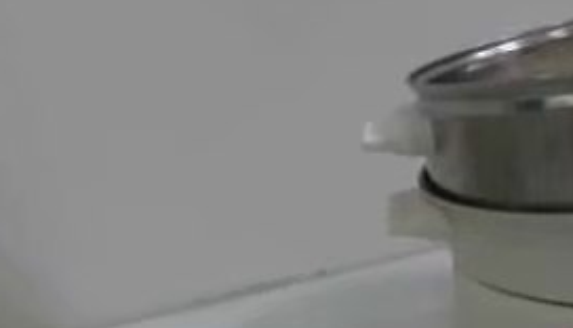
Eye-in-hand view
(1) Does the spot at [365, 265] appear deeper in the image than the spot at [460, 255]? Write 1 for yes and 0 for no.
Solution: 1
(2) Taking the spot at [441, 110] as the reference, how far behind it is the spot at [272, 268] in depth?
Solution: 34.2 centimetres
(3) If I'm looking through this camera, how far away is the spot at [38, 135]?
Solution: 73.7 centimetres
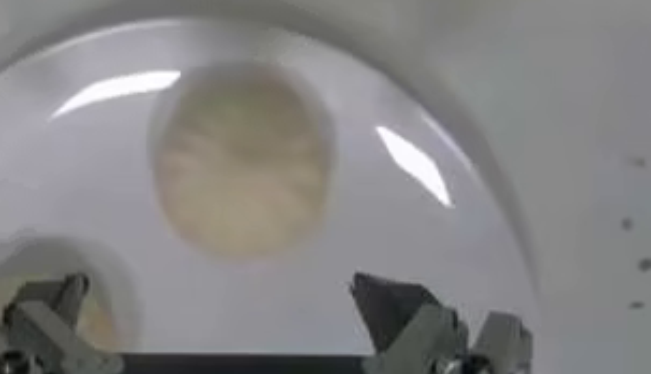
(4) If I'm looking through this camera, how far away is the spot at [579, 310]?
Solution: 35.5 centimetres
